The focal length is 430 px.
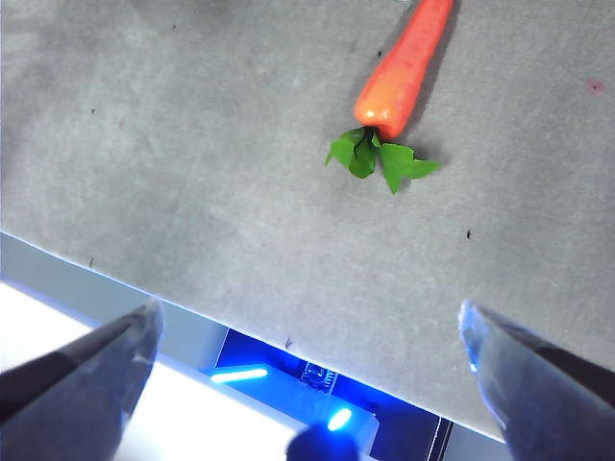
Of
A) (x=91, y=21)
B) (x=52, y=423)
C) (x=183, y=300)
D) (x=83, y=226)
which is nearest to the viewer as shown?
(x=52, y=423)

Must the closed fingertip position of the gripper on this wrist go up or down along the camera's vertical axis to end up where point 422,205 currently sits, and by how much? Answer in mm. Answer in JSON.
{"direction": "up", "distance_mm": 44}

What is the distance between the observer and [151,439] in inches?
14.73

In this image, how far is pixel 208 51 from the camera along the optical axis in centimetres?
41.5

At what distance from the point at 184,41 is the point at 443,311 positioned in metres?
0.35

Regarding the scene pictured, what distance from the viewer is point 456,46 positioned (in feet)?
1.12

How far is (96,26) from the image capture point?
1.537ft

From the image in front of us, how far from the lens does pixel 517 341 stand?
0.10 m

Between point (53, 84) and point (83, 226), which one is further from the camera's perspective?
point (53, 84)

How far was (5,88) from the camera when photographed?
1.642 feet

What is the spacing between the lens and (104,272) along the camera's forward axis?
0.42 meters

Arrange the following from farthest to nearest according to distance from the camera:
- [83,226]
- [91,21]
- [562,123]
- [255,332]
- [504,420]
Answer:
1. [91,21]
2. [83,226]
3. [255,332]
4. [562,123]
5. [504,420]

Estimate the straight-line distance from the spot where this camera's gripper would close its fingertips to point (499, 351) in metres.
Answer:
0.05

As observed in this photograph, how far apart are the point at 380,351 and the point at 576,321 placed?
0.13 meters

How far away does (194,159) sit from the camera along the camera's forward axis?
0.40m

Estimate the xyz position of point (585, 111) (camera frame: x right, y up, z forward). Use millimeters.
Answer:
(189, 82, 304)

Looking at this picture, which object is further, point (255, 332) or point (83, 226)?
point (83, 226)

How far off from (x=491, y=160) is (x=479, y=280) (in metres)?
0.09

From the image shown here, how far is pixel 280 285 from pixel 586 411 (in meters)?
0.29

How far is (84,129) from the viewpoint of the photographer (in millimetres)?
450

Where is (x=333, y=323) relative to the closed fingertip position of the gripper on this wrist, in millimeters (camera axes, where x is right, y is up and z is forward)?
(15, -48, 205)

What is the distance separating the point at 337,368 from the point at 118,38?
397 mm

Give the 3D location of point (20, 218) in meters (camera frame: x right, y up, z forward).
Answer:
(-0.312, 0.011, 0.461)

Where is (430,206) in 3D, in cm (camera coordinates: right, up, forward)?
(8.7, 1.7, 32.8)

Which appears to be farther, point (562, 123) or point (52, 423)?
point (562, 123)

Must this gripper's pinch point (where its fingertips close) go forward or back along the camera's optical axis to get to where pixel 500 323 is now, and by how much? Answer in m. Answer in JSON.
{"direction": "back", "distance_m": 0.017}

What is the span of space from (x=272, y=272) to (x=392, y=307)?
4.06 inches
